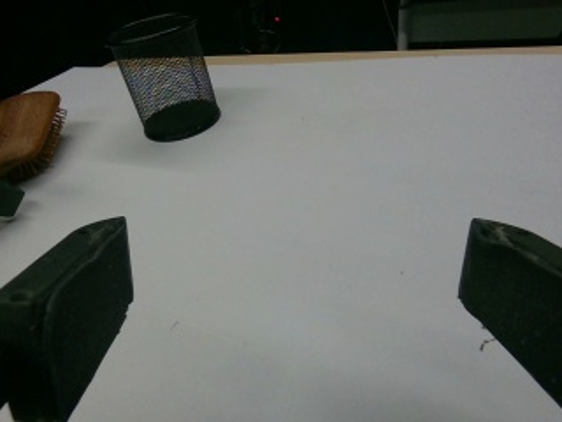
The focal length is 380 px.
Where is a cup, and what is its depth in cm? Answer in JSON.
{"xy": [153, 46], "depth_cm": 32.4}
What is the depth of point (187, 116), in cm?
36.8
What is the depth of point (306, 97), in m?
0.399
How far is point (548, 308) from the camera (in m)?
0.070
